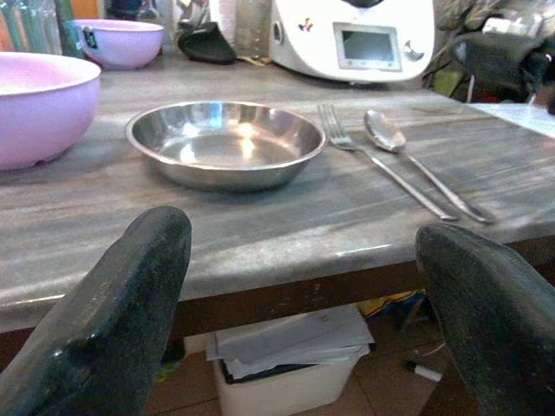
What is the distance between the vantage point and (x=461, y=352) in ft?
0.255

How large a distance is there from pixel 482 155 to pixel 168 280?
0.386 m

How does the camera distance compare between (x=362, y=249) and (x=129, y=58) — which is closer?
(x=362, y=249)

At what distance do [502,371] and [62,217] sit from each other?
0.232 m

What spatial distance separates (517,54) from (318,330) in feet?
2.015

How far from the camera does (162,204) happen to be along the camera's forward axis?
236 millimetres

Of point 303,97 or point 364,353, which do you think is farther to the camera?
point 364,353

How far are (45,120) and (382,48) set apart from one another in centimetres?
53.7

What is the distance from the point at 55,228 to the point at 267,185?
0.136 meters

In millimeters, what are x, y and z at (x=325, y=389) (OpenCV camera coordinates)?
(100, 416, 787)

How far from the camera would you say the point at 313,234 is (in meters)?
0.224

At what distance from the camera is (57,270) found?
17.6 centimetres

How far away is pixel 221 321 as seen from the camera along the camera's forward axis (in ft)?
0.675

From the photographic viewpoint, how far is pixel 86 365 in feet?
0.175

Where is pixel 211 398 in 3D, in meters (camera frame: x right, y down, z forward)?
(-0.169, 0.461, 0.831)

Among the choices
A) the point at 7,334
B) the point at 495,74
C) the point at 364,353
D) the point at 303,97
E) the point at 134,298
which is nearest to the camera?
the point at 134,298

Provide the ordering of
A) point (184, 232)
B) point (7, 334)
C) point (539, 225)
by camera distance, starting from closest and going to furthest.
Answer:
point (184, 232) < point (7, 334) < point (539, 225)

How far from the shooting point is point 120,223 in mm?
214

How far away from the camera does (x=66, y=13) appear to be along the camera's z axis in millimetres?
464

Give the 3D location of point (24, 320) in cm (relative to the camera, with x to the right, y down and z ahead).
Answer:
(-12.0, 5.3, 16.1)

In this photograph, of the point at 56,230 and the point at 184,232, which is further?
the point at 56,230

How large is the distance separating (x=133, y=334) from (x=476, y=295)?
0.068 m

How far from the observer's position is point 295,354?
674 millimetres
